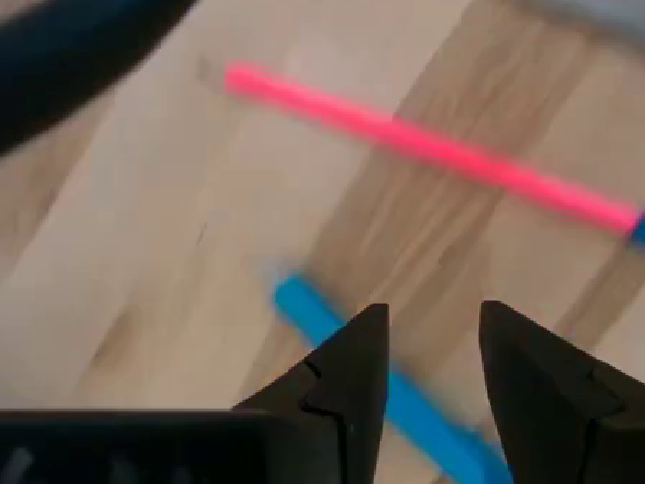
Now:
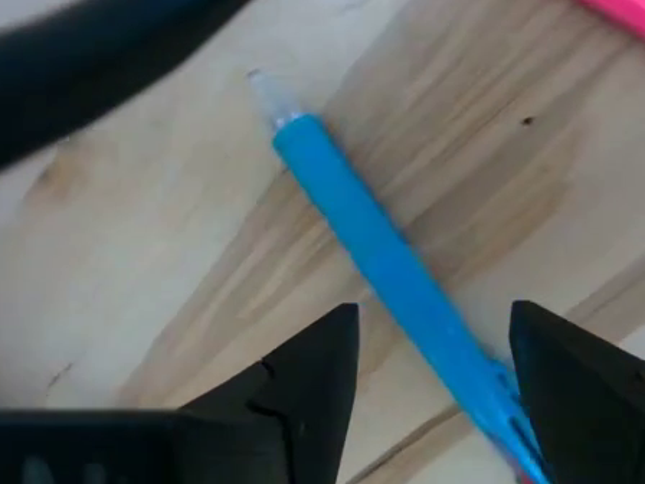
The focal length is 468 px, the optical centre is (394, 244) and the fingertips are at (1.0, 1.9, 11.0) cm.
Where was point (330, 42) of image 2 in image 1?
[298, 225]
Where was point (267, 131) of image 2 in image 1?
[267, 292]
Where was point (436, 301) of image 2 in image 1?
[409, 396]
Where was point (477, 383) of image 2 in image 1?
[454, 452]
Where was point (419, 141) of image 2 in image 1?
[372, 282]
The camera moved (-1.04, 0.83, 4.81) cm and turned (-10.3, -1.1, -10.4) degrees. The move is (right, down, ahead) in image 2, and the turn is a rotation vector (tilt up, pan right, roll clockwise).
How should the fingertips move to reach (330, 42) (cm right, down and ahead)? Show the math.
Same point in image 1: (298, 225)
Lens distortion: small
With the camera's turn undone = (298, 225) rotated by (10.3, 1.1, 10.4) degrees = (318, 123)
Disparity in y = 123 - 42 = 81 px
Pixels from centre = 123 - 244 = -121 px
Depth = (focal length · move down - pixels from centre · move ahead) / disparity = (468 · 0.83 - (-121) · 4.81) / 81 = (388.44 - (-582.01)) / 81 = 970.45 / 81 = 12.0 cm
Right of the camera = (x - centre x) · depth / focal length = (330 - 394) · 12.0 / 468 = -1.6 cm
Down from the camera = (y - centre y) · depth / focal length = (42 - 244) · 12.0 / 468 = -5.2 cm
From the fingertips = (right, down, depth) - fingertips = (-1.6, -5.2, 12.0) - (1.0, 1.9, 11.0) = (-2.6, -7.1, 1.0) cm
Is that point where the fingertips would close? no
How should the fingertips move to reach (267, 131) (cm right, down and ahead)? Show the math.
Same point in image 1: (267, 292)
Lens distortion: small
With the camera's turn undone = (267, 292) rotated by (10.3, 1.1, 10.4) degrees = (277, 185)
Disparity in y = 185 - 131 = 54 px
Pixels from centre = 185 - 244 = -59 px
Depth = (focal length · move down - pixels from centre · move ahead) / disparity = (468 · 0.83 - (-59) · 4.81) / 54 = (388.44 - (-283.79)) / 54 = 672.23 / 54 = 12.4 cm
Right of the camera = (x - centre x) · depth / focal length = (267 - 394) · 12.4 / 468 = -3.4 cm
Down from the camera = (y - centre y) · depth / focal length = (131 - 244) · 12.4 / 468 = -3.0 cm
From the fingertips = (right, down, depth) - fingertips = (-3.4, -3.0, 12.4) - (1.0, 1.9, 11.0) = (-4.4, -4.9, 1.4) cm
Is that point where the fingertips would close? no
